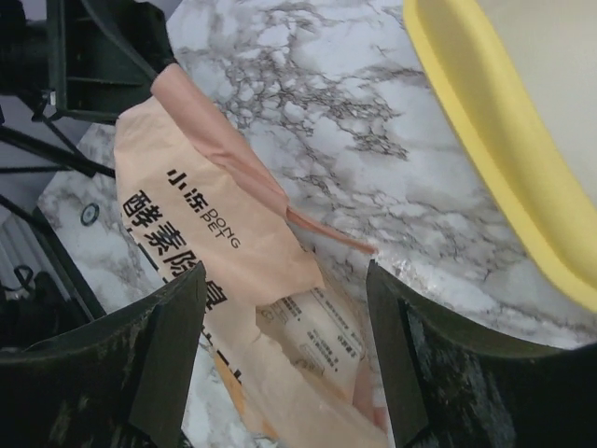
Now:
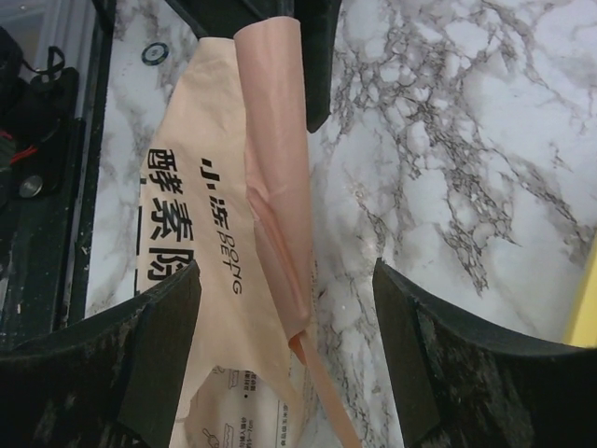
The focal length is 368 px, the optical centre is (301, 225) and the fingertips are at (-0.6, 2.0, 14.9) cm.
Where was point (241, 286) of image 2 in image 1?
[238, 239]
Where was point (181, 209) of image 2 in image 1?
[167, 228]
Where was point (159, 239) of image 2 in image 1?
[165, 253]
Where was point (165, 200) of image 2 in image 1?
[152, 231]
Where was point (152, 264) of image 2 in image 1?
[171, 268]
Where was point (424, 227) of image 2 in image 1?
[341, 154]
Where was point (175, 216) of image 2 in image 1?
[165, 236]
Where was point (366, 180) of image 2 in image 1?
[284, 162]
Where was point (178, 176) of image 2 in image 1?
[154, 205]
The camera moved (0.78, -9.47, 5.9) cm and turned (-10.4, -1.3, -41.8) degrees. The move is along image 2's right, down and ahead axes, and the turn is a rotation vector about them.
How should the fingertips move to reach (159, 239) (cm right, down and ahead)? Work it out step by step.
In image 1: (165, 253)
Lens distortion: small
Without the rotation = (165, 253) rotated by (10.4, 1.3, 41.8) degrees = (210, 95)
Shift in y = 95 − 239 = -144 px
Pixels from centre = 95 − 225 = -130 px
Depth = (focal length × move down − pixels from centre × move ahead) ÷ shift = (368 × (-9.47) − (-130) × 5.9) ÷ (-144) = (-3484.96 − (-767)) ÷ (-144) = -2717.96 ÷ (-144) = 18.9 cm
Right of the camera = (x − centre x) × depth ÷ focal length = (159 − 301) × 18.9 ÷ 368 = -7.3 cm
Down from the camera = (y − centre y) × depth ÷ focal length = (239 − 225) × 18.9 ÷ 368 = 0.7 cm
Offset = (right, down, depth) − fingertips = (-7.3, 0.7, 18.9) − (-0.6, 2.0, 14.9) = (-6.7, -1.3, 4.0) cm
Is that point where the fingertips would close? no
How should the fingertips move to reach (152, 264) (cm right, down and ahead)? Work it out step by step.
In image 1: (171, 268)
Lens distortion: small
Without the rotation = (171, 268) rotated by (10.4, 1.3, 41.8) degrees = (205, 111)
Shift in y = 111 − 264 = -153 px
Pixels from centre = 111 − 225 = -114 px
Depth = (focal length × move down − pixels from centre × move ahead) ÷ shift = (368 × (-9.47) − (-114) × 5.9) ÷ (-153) = (-3484.96 − (-672.6)) ÷ (-153) = -2812.36 ÷ (-153) = 18.4 cm
Right of the camera = (x − centre x) × depth ÷ focal length = (152 − 301) × 18.4 ÷ 368 = -7.5 cm
Down from the camera = (y − centre y) × depth ÷ focal length = (264 − 225) × 18.4 ÷ 368 = 1.9 cm
Offset = (right, down, depth) − fingertips = (-7.5, 1.9, 18.4) − (-0.6, 2.0, 14.9) = (-6.9, -0.1, 3.5) cm
Is that point where the fingertips would close? no
